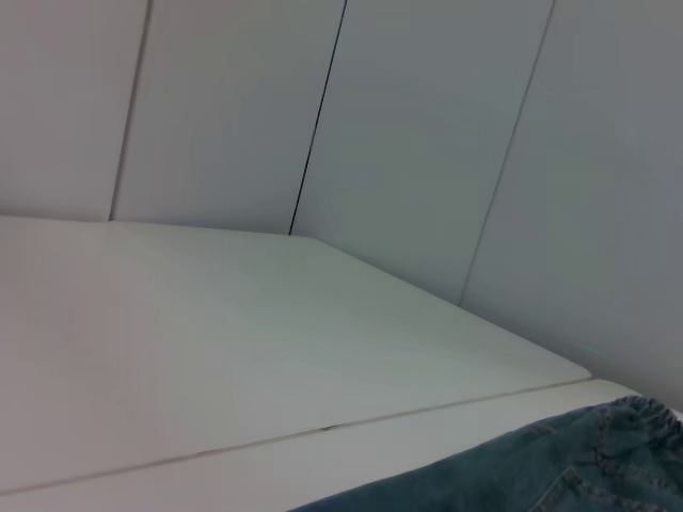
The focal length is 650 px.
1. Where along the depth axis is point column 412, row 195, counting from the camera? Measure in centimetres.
108.1
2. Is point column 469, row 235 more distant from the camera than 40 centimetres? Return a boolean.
true
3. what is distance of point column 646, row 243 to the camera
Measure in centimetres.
83.6
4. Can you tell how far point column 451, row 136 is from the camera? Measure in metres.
1.035
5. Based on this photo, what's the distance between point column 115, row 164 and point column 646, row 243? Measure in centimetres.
73.0
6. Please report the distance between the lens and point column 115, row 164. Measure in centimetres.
94.5
